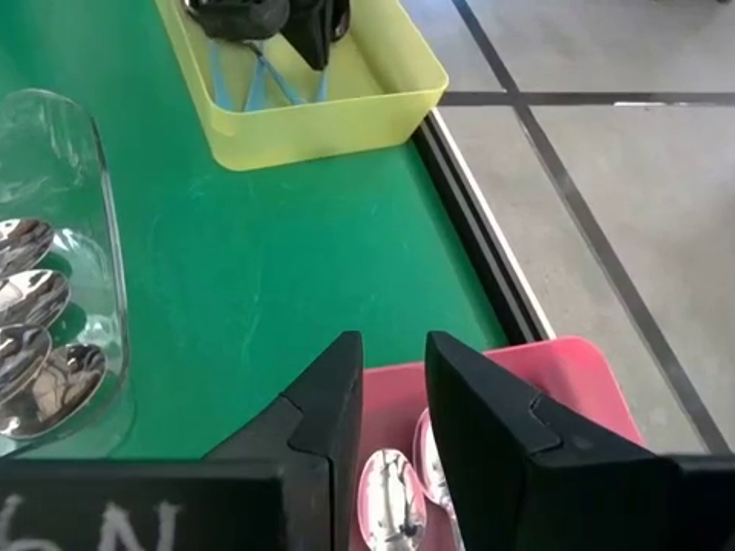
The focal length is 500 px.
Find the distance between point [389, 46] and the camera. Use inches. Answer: 17.1
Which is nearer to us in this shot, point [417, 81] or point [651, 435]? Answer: point [417, 81]
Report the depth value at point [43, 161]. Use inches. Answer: 11.2
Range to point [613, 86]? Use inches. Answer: 82.5
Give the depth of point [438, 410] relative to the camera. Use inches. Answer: 3.8
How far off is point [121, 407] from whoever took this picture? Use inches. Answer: 10.8
